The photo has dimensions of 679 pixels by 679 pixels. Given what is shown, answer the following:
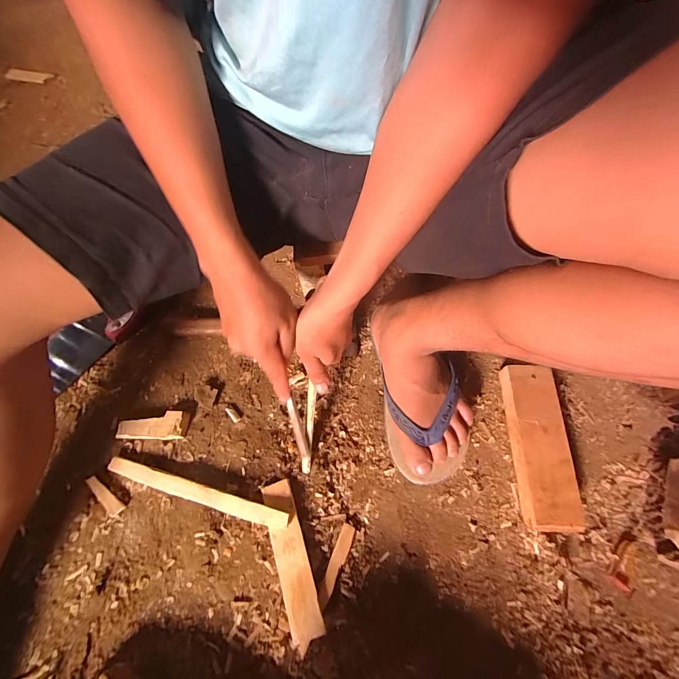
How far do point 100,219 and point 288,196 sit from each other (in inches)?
6.39

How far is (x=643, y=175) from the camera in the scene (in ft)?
0.432

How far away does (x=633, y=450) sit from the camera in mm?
447

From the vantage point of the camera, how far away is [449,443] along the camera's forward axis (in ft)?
1.333

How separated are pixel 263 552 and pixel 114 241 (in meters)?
0.362

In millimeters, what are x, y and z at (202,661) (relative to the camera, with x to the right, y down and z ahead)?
(-144, 339, 358)

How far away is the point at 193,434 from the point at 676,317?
466mm

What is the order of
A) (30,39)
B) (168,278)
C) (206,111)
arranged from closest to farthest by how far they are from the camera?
(206,111), (168,278), (30,39)

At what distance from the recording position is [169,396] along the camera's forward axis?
46.8cm

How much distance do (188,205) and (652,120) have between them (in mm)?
282

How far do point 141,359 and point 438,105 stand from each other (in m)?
0.475

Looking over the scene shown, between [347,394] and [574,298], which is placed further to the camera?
[347,394]

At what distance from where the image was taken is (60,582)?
38.1 centimetres

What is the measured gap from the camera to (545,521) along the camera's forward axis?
380 millimetres

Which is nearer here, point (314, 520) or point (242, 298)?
point (242, 298)

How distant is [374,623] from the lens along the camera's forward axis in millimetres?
378

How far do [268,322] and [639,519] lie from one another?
1.648 ft

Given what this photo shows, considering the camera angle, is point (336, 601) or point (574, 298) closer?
point (574, 298)

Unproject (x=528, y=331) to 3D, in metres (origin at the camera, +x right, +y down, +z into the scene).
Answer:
(0.112, -0.005, 0.202)

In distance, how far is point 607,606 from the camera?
0.381 m

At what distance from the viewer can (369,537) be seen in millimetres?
413

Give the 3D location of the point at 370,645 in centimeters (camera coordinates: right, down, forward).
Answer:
(3.3, 33.2, 37.0)

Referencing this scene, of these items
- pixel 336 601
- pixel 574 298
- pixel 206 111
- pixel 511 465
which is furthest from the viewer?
pixel 511 465
